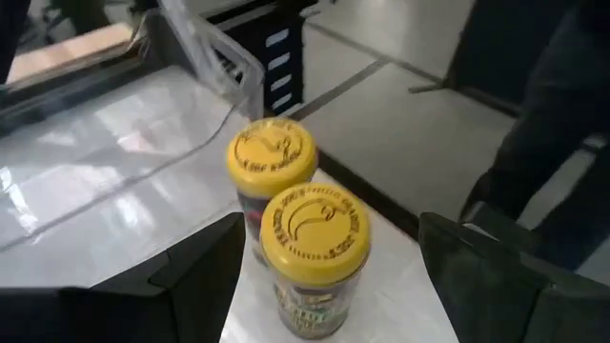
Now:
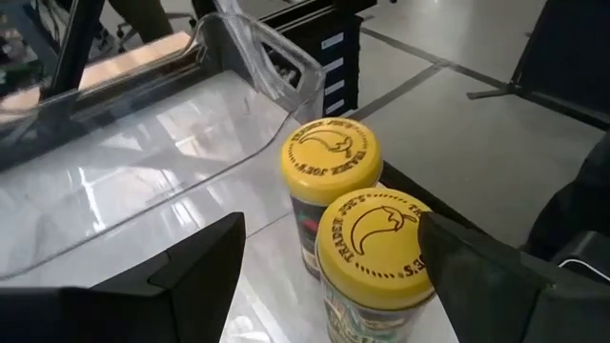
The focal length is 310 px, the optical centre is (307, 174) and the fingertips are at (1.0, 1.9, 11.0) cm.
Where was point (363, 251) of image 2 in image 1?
[297, 237]
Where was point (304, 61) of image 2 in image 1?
[247, 60]
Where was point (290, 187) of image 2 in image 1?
[235, 182]
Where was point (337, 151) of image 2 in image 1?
[277, 150]
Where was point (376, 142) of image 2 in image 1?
[311, 142]
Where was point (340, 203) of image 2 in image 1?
[281, 196]
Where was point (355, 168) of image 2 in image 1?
[293, 165]
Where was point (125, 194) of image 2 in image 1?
[63, 193]
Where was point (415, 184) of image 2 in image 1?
[355, 176]
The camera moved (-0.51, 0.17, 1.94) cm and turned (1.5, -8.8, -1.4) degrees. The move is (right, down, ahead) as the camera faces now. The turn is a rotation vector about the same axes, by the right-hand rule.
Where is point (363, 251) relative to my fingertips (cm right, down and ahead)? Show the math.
Same point in image 1: (297, 237)
Lens distortion: small
Corrected for the turn = (297, 237) rotated by (-1.5, 8.8, 1.4) degrees = (343, 246)
Parallax in x = 343 − 363 = -20 px
Pixels from centre = 343 − 307 = 36 px
Depth = (focal length × move right − pixels from centre × move ahead) / parallax = (310 × (-0.51) − 36 × 1.94) / (-20) = (-158.1 − 69.84) / (-20) = -227.94 / (-20) = 11.4 cm
Right of the camera = (x − centre x) × depth / focal length = (363 − 307) × 11.4 / 310 = 2.1 cm
Down from the camera = (y − centre y) × depth / focal length = (251 − 174) × 11.4 / 310 = 2.8 cm
Offset = (right, down, depth) − fingertips = (2.1, 2.8, 11.4) − (1.0, 1.9, 11.0) = (1.1, 0.9, 0.4) cm
Is that point where the fingertips would close? maybe
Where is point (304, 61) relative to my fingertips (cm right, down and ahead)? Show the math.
Same point in image 1: (247, 60)
Lens distortion: small
Corrected for the turn = (247, 60) rotated by (-1.5, 8.8, 1.4) degrees = (298, 70)
Parallax in y = 70 − 61 = 9 px, too small to triangulate
Depth by eye ≈ 25.2 cm
Right of the camera = (x − centre x) × depth / focal length = (304 − 307) × 25.2 / 310 = -0.2 cm
Down from the camera = (y − centre y) × depth / focal length = (61 − 174) × 25.2 / 310 = -9.2 cm
Offset = (right, down, depth) − fingertips = (-0.2, -9.2, 25.2) − (1.0, 1.9, 11.0) = (-1.2, -11.1, 14.2) cm
Is that point where the fingertips would close? no
